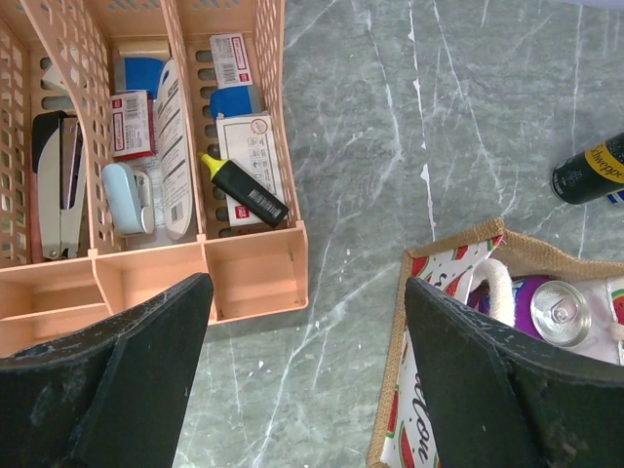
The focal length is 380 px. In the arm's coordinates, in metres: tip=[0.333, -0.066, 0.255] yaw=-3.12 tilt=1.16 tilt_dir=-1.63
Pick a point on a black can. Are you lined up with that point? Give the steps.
Black can: at (592, 175)
Going straight down, the gripper lands at: (270, 322)
Gap right in the image ≈ 0.341 m
Gap up in the image ≈ 0.158 m
Image right, in the arm's axes = (cos(yaw), sin(yaw)) = (cos(-3.12), sin(-3.12)) = (-1.000, -0.022)
Image up, in the arm's axes = (-sin(yaw), cos(yaw)) = (0.022, -1.000)
Move = gap right × image right + gap up × image up = 0.341 × (-1.000, -0.022) + 0.158 × (0.022, -1.000) = (-0.338, -0.166) m
New position = tip + move = (0.333, -0.066) + (-0.338, -0.166) = (-0.005, -0.232) m
Length of the move = √((-0.338)² + (-0.166)²) = 0.377 m
Lined up (within 0.02 m)? 0.377 ≥ 0.02, so no
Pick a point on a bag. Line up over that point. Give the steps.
Bag: at (445, 262)
Going straight down, the gripper lands at: (270, 322)
Gap right in the image ≈ 0.143 m
Gap up in the image ≈ 0.048 m
Image right, in the arm's axes = (cos(yaw), sin(yaw)) = (cos(-3.12), sin(-3.12)) = (-1.000, -0.022)
Image up, in the arm's axes = (-sin(yaw), cos(yaw)) = (0.022, -1.000)
Move = gap right × image right + gap up × image up = 0.143 × (-1.000, -0.022) + 0.048 × (0.022, -1.000) = (-0.142, -0.051) m
New position = tip + move = (0.333, -0.066) + (-0.142, -0.051) = (0.191, -0.117) m
Length of the move = √((-0.142)² + (-0.051)²) = 0.151 m
Lined up already (within 0.02 m)? 0.151 ≥ 0.02, so no
